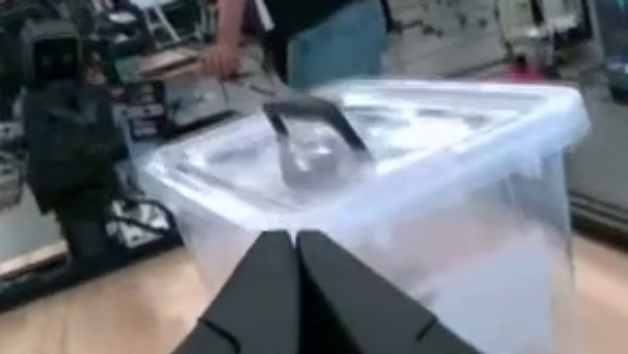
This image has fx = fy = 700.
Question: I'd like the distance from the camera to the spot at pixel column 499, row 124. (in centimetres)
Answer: roughly 32.7 cm

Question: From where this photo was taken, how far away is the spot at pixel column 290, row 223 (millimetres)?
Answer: roughly 290 mm

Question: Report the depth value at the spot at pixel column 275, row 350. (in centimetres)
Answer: roughly 6.9 cm

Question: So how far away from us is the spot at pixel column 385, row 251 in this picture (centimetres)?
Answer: roughly 31.2 cm

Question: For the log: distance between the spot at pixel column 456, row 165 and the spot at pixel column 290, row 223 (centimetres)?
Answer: roughly 7.6 cm

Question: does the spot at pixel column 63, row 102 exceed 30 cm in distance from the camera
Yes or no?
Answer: yes

